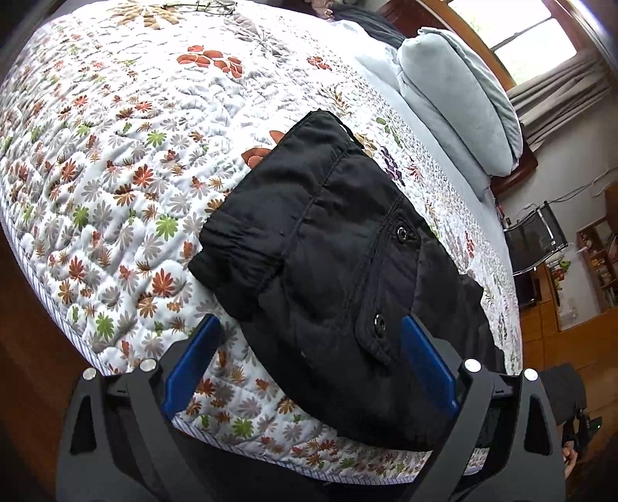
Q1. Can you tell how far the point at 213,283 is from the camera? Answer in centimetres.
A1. 11.0 cm

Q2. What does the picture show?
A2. A black garment lies partly folded on a leaf-patterned quilt on a bed, with a gripper's blue-padded fingers in front and light pillows behind.

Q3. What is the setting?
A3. A bed in a bedroom

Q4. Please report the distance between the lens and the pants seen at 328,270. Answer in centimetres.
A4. 11.1 cm

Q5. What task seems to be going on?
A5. Probably folding clothing

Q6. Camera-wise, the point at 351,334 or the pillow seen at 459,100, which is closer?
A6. the point at 351,334

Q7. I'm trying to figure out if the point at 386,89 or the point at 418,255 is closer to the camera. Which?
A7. the point at 418,255

